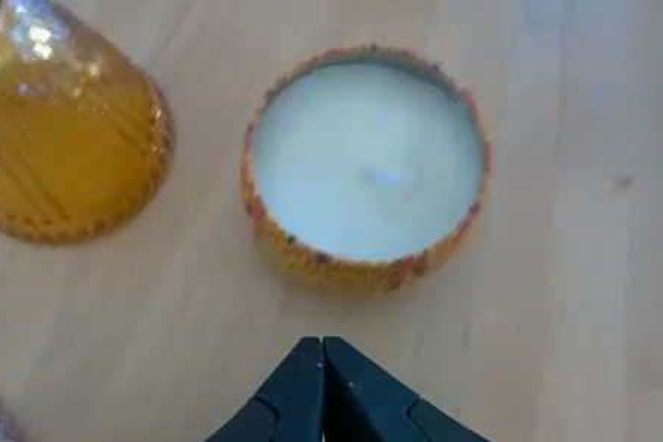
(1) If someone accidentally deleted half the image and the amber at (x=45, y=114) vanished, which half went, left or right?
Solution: left
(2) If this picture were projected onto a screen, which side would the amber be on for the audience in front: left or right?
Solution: left
